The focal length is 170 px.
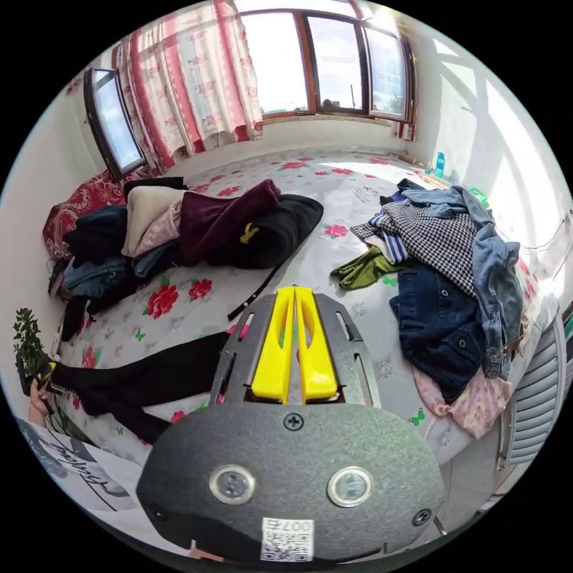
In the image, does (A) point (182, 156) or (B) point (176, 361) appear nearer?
(B) point (176, 361)

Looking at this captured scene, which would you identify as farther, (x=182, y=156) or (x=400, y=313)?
(x=182, y=156)

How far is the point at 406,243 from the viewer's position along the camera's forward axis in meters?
0.38

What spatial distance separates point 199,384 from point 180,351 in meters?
0.10

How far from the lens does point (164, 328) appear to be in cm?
38.6

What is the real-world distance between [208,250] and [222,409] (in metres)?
0.45

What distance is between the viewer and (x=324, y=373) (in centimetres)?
6.4

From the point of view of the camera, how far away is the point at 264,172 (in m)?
0.97

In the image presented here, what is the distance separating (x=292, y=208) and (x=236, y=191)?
604 millimetres

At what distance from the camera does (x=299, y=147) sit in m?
1.15

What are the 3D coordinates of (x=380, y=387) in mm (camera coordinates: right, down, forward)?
(169, 173, 249)

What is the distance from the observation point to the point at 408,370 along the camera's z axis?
9.98 inches

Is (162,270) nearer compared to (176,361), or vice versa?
(176,361)

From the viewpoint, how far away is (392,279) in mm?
376

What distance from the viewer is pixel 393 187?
0.69 meters

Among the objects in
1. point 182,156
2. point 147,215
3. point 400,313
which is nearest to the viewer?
point 400,313

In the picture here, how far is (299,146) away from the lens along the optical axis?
1.14 metres

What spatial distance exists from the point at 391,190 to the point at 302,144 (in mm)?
975

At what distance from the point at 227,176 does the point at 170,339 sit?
121.5cm

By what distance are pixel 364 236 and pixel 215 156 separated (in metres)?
1.43

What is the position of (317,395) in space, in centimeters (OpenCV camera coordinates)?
(1.2, 4.1, 5.8)

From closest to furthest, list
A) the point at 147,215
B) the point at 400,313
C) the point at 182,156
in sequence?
the point at 400,313, the point at 147,215, the point at 182,156

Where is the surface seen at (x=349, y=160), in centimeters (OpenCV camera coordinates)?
(47.6, -100.6, 100.5)
